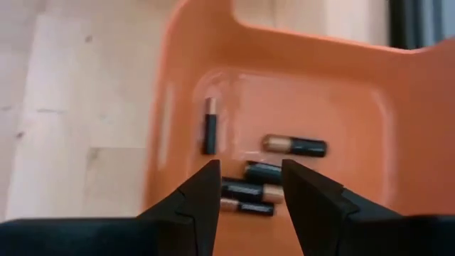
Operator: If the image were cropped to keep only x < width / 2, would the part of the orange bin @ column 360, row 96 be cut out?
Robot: Yes
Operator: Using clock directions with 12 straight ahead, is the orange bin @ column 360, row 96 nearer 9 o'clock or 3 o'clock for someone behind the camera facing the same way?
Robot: 3 o'clock
